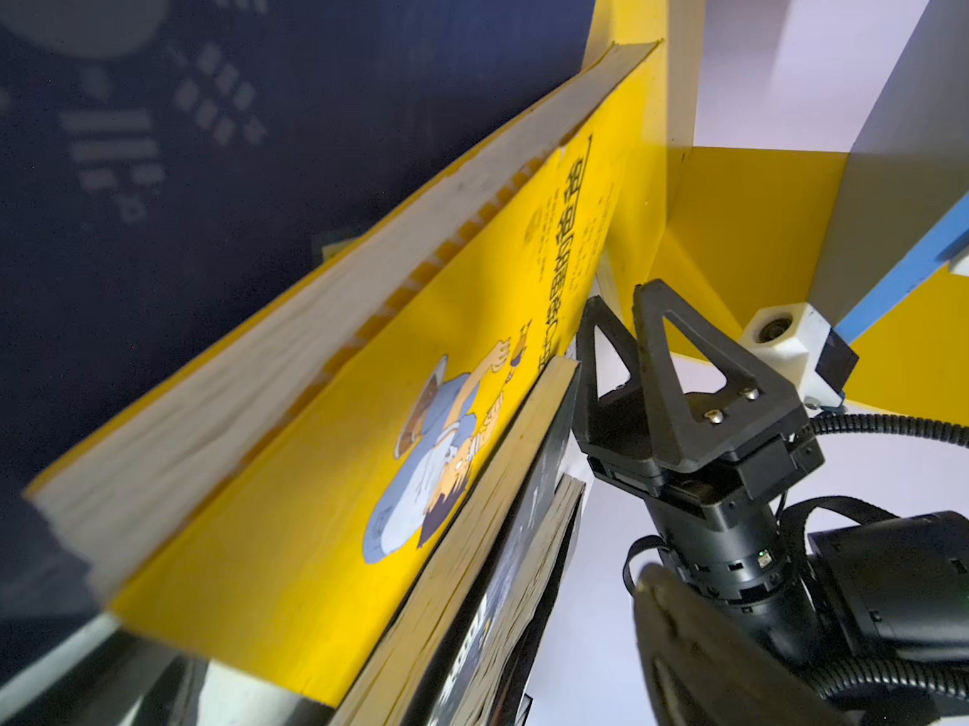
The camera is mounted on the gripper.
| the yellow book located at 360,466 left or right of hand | left |
